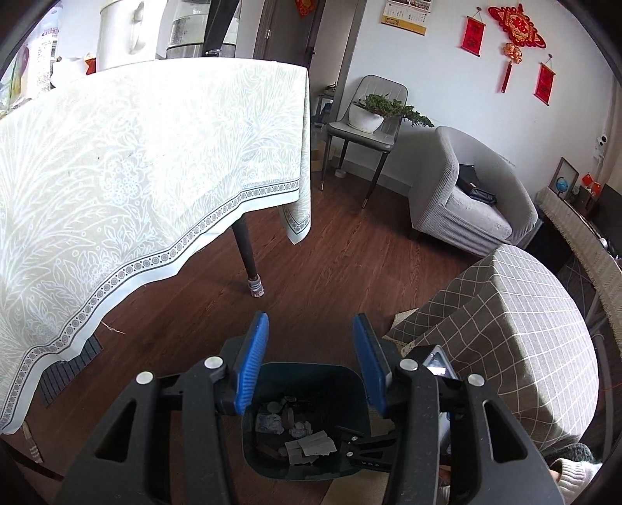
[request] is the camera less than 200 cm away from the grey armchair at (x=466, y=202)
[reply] Yes
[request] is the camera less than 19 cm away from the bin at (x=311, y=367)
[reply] No
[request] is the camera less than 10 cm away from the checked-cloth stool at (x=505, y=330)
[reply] No
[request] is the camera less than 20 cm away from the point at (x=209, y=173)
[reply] No
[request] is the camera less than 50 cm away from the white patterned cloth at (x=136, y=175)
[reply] Yes
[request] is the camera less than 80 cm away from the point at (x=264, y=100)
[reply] Yes
